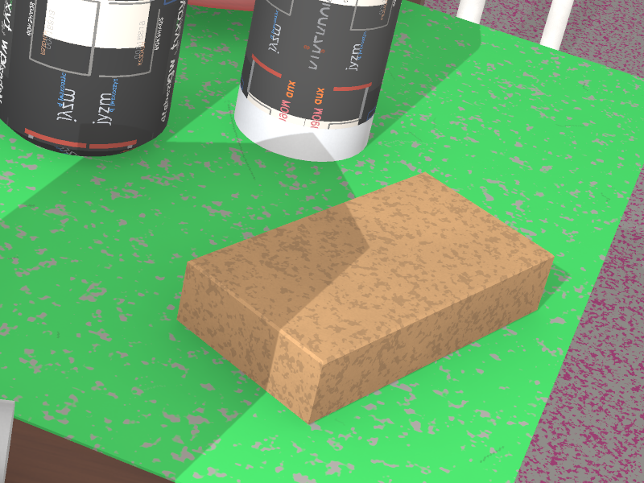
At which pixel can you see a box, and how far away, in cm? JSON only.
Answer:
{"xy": [361, 293], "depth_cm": 52.6}

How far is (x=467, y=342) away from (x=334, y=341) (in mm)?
71

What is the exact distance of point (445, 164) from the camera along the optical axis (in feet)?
2.167

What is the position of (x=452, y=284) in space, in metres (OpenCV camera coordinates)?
(0.043, 0.014, 0.541)

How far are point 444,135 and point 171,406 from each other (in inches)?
8.95

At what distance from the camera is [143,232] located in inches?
22.69

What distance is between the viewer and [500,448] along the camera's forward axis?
0.513m

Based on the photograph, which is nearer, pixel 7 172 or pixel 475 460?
pixel 475 460

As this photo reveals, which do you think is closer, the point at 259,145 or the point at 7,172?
the point at 7,172

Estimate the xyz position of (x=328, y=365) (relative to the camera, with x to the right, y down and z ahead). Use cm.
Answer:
(0.2, 3.7, 49.3)

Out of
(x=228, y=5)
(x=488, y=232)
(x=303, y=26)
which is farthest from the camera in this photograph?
(x=228, y=5)

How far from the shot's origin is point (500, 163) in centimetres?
67.1

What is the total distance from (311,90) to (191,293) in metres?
0.129

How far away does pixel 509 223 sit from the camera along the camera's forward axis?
631 millimetres

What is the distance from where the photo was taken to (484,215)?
0.583 metres

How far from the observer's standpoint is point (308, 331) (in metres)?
0.503

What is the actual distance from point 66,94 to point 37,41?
22 mm

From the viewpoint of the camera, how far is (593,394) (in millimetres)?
1687
